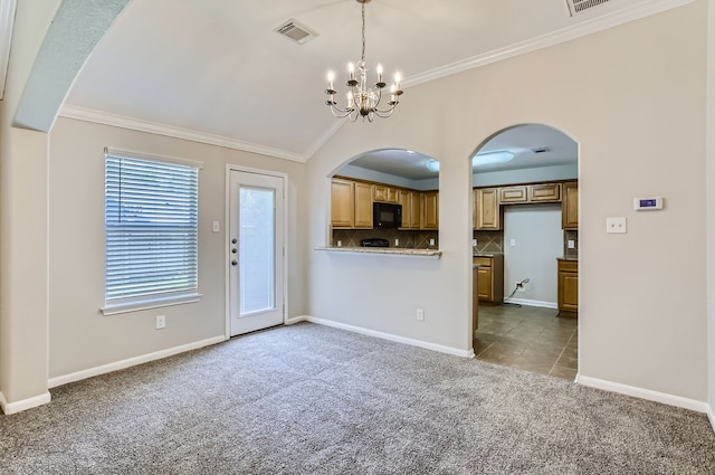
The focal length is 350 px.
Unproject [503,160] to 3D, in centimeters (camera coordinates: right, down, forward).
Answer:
(233, -123, 562)

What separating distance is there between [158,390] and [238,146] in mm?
2734

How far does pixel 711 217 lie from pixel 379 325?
3101mm

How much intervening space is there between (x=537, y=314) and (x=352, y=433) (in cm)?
444

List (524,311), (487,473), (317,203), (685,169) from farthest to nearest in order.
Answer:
(524,311) → (317,203) → (685,169) → (487,473)

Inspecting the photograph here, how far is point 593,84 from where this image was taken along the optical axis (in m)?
2.87

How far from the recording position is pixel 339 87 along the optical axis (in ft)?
13.1

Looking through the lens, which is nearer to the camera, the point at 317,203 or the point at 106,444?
the point at 106,444

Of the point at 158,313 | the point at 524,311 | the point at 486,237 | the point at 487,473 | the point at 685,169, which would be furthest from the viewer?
the point at 486,237

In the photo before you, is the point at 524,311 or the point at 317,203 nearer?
the point at 317,203

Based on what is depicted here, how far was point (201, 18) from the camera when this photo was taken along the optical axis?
277cm

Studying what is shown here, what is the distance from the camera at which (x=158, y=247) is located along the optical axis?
363cm

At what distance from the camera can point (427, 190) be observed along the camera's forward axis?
24.8 feet

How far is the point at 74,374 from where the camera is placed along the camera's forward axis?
306 centimetres

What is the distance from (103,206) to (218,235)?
115cm

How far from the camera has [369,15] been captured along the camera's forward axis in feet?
9.21

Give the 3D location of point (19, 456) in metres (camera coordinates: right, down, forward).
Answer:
(-1.93, 1.25, 2.01)

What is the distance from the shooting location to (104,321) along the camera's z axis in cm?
326

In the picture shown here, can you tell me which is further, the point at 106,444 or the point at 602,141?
the point at 602,141

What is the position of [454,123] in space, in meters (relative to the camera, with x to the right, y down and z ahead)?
(0.99, -1.17, 3.62)

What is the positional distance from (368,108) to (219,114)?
6.62ft

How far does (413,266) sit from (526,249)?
137 inches

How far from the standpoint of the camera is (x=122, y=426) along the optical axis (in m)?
2.31
